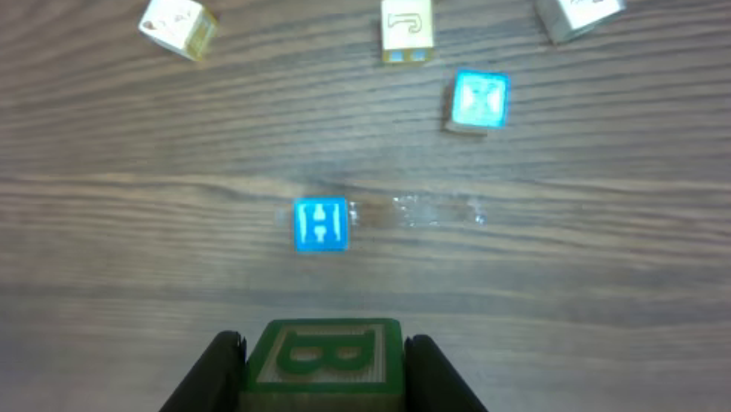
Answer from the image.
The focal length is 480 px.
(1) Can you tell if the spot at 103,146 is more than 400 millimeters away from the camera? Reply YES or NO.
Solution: NO.
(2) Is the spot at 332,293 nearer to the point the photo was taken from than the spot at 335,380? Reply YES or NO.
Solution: NO.
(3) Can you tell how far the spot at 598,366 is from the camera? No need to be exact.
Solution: 306 millimeters.
